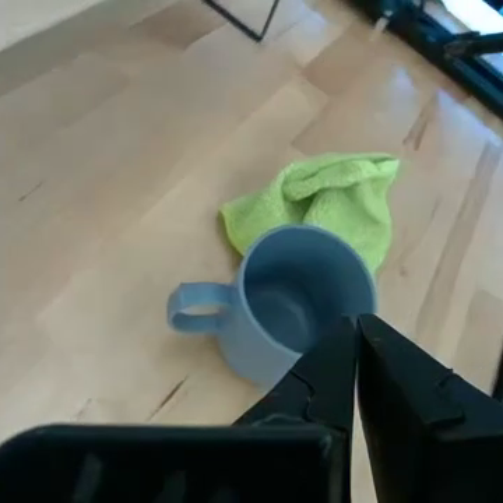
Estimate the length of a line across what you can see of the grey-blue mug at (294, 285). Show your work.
Real span ≈ 10.7 cm
Edge pixels: (219, 341), (348, 246)
Span in the image = √((348 − 219)² + (341 − 246)²) = 160 px
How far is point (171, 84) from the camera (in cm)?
41.3
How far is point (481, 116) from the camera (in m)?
0.62
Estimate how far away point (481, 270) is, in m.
0.48
